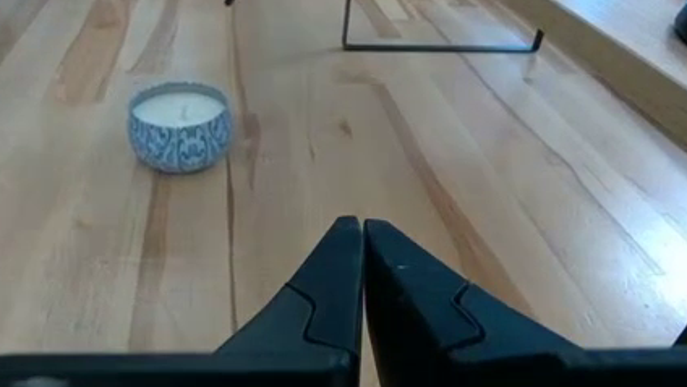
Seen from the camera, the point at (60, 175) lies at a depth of 12.0 inches.
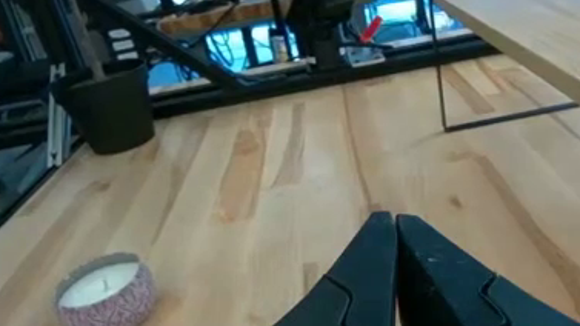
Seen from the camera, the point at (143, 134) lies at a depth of 27.1 inches.
